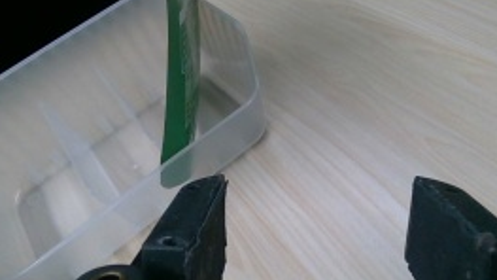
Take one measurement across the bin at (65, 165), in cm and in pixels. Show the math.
Real span ≈ 16.5 cm
Opposite edges: (29, 56), (138, 231)
Span in pixels = √((138 − 29)² + (231 − 56)²) = 206 px
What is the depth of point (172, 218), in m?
0.081
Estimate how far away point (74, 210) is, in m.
0.346
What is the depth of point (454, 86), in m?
0.322
